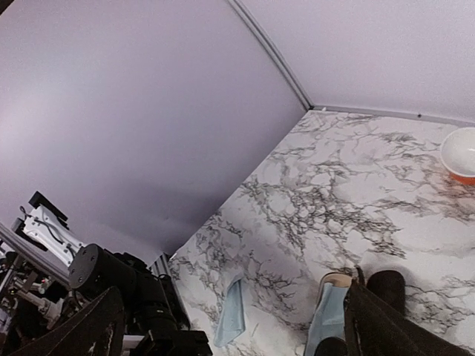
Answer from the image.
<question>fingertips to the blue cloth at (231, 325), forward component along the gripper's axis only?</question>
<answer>About 8.4 inches along the axis.</answer>
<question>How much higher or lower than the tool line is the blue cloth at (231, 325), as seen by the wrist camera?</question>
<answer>Shift 14.9 inches down to line up.</answer>
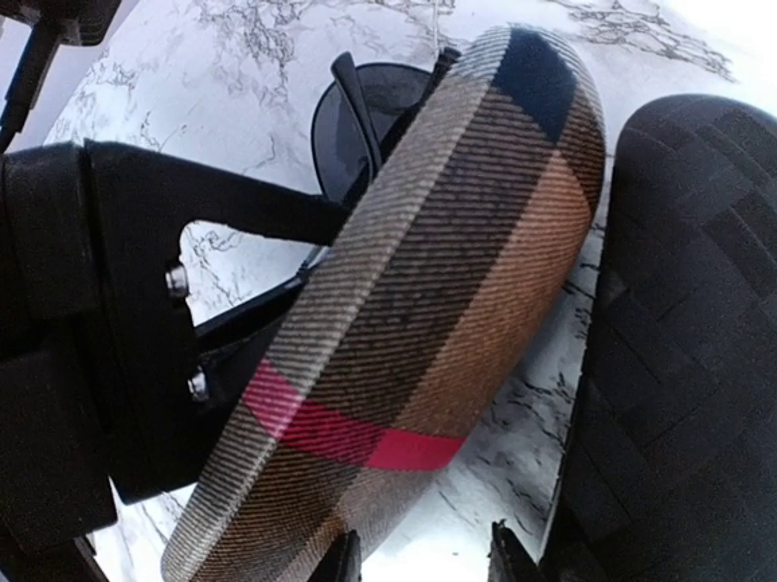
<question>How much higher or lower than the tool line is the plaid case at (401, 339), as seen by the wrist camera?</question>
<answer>Shift 2.1 inches up to line up.</answer>
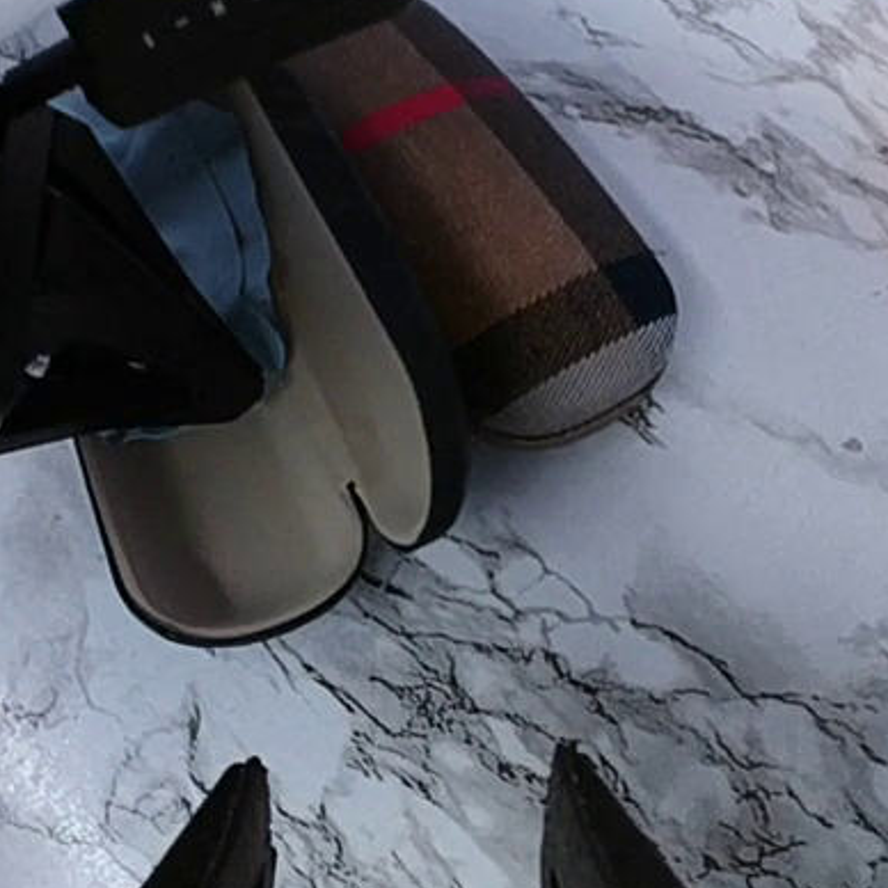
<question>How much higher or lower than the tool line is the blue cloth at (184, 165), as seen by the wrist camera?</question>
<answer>Shift 2.0 inches up to line up.</answer>
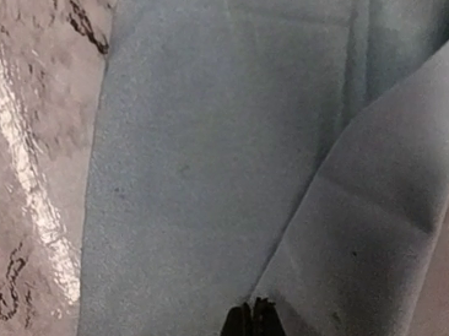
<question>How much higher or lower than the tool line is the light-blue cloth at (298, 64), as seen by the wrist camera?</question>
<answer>Shift 2.0 inches up to line up.</answer>
